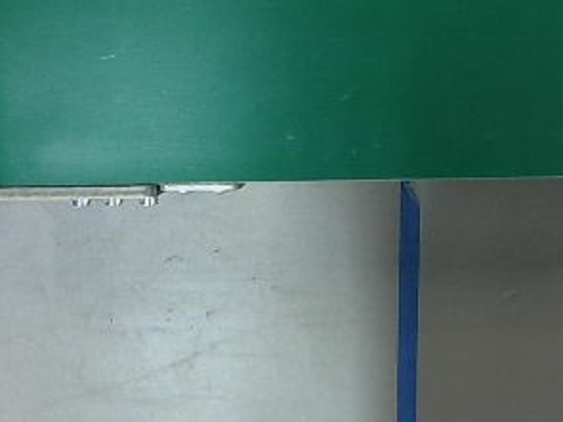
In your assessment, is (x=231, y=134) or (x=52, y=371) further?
(x=52, y=371)

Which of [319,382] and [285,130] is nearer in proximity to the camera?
[285,130]

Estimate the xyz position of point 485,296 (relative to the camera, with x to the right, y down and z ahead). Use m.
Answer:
(0.103, 0.044, 0.441)

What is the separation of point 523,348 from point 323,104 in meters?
0.175

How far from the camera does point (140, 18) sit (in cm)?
36.7

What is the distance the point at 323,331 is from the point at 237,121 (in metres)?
0.135

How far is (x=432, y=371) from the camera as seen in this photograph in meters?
0.450

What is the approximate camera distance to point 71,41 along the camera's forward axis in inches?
14.59

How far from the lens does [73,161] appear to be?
0.378m

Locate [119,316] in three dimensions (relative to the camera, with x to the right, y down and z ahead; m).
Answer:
(-0.082, 0.053, 0.460)

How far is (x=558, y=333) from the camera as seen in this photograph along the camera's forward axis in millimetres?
441

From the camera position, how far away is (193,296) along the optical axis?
1.493 feet

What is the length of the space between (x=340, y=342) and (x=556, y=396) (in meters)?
0.115

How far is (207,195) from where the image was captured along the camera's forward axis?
1.462ft

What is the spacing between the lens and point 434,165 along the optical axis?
36.4cm

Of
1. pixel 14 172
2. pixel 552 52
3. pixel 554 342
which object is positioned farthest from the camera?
pixel 554 342

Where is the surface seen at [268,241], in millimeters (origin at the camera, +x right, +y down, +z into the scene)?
(-6, 15, 447)

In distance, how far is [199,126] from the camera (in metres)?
0.371

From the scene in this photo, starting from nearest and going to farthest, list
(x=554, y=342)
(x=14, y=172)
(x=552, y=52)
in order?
(x=552, y=52) → (x=14, y=172) → (x=554, y=342)

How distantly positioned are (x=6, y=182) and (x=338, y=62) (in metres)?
0.147

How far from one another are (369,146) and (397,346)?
0.130 meters

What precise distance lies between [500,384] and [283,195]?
14.8 centimetres
